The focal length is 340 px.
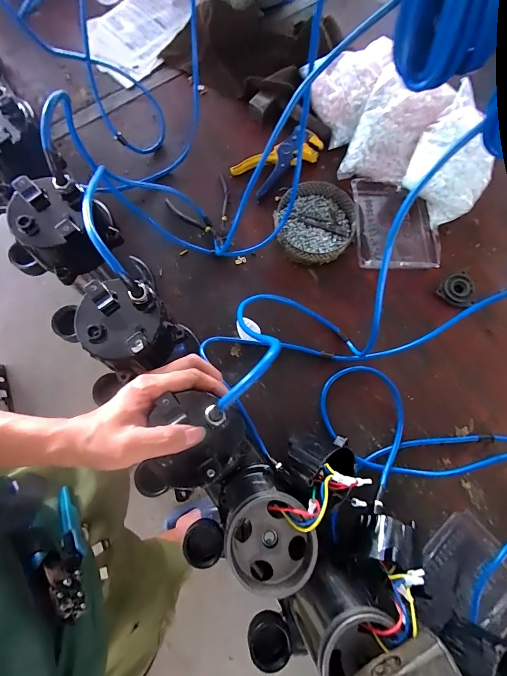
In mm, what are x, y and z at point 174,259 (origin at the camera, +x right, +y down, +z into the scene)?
(-140, -139, 598)

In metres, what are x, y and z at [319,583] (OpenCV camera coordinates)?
(0.090, 0.333, 0.454)

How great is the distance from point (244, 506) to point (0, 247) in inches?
71.54

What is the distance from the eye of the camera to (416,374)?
55.3 cm

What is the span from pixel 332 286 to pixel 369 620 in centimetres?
45.6

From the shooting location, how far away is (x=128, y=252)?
0.581 metres

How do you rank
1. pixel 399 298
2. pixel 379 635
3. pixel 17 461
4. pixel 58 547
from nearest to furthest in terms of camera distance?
pixel 17 461 → pixel 379 635 → pixel 58 547 → pixel 399 298

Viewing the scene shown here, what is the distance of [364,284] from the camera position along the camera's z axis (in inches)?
23.23

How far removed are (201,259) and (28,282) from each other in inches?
59.89

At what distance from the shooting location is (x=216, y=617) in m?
1.239

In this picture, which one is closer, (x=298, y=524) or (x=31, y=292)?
(x=298, y=524)

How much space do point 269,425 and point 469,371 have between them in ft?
1.159

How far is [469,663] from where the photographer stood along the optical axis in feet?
1.184

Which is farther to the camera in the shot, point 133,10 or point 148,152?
point 133,10

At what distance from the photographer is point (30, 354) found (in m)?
1.827

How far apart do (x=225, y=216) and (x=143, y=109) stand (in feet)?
1.004

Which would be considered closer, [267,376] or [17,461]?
[17,461]

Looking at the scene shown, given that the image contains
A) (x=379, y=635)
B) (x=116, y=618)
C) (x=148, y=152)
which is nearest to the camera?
(x=379, y=635)

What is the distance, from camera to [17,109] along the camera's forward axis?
1.262 feet

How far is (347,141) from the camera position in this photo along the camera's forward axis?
25.75 inches

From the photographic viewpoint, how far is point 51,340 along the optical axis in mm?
1839

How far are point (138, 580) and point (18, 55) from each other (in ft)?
3.320

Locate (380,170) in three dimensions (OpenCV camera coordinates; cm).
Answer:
(23.4, -30.9, 61.9)
